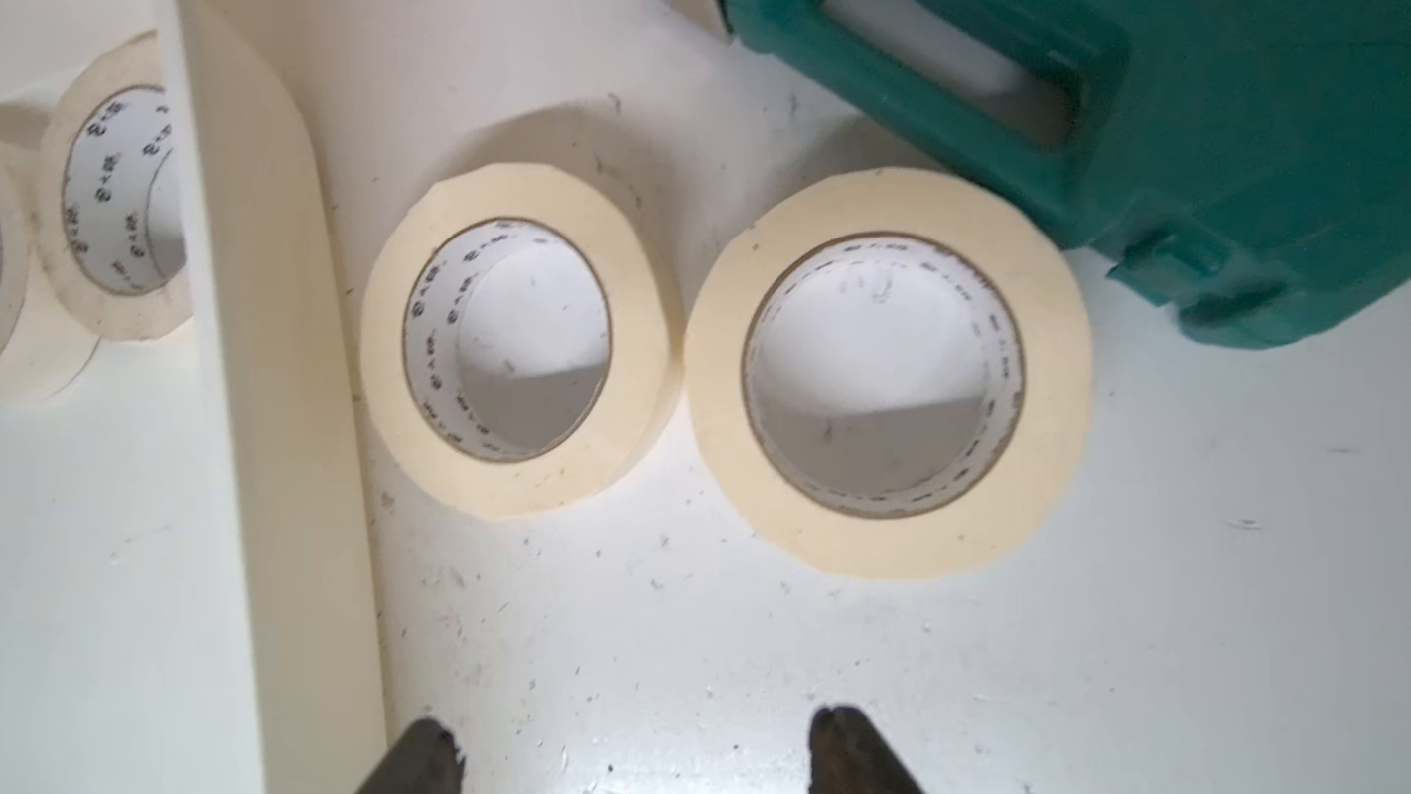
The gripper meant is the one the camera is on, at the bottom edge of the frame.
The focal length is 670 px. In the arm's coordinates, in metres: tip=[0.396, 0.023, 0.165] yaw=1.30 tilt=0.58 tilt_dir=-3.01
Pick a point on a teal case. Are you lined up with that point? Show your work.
Teal case: pixel (1200, 56)
Spot straight below the gripper: (736, 564)
Offset right in the picture ≈ 0.121 m
Offset up in the picture ≈ 0.134 m
Picture right, in the arm's axes = (cos(yaw), sin(yaw)) = (cos(1.30), sin(1.30)) = (0.267, 0.964)
Picture up, in the arm's axes = (-sin(yaw), cos(yaw)) = (-0.964, 0.267)
Move = offset right × picture right + offset up × picture up = 0.121 × (0.267, 0.964) + 0.134 × (-0.964, 0.267) = (-0.097, 0.152) m
New position = tip + move = (0.396, 0.023) + (-0.097, 0.152) = (0.299, 0.175) m
Distance to move = √((-0.097)² + 0.152²) = 0.180 m
Lined up (within 0.02 m)? 0.180 ≥ 0.02, so no
